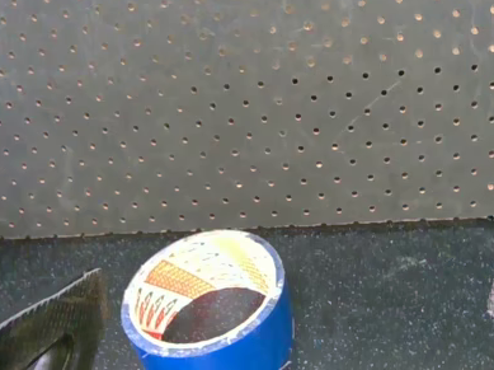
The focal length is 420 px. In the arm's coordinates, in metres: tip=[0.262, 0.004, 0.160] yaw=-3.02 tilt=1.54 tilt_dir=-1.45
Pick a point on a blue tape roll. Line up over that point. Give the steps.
Blue tape roll: pixel (206, 301)
Going straight down, the gripper lands: below the image
Gap right in the image: about -0.082 m
Gap up in the image: about 0.120 m
Image right, in the arm's axes = (cos(yaw), sin(yaw)) = (cos(-3.02), sin(-3.02)) = (-0.993, -0.121)
Image up, in the arm's axes = (-sin(yaw), cos(yaw)) = (0.121, -0.993)
Move = gap right * image right + gap up * image up = -0.082 * (-0.993, -0.121) + 0.120 * (0.121, -0.993) = (0.096, -0.109) m
Target = tip + move = (0.262, 0.004) + (0.096, -0.109) = (0.358, -0.105) m
Distance to move = sqrt(0.096^2 + (-0.109)^2) = 0.145 m
Lined up before moving (within 0.02 m)? 0.145 >= 0.02, so no
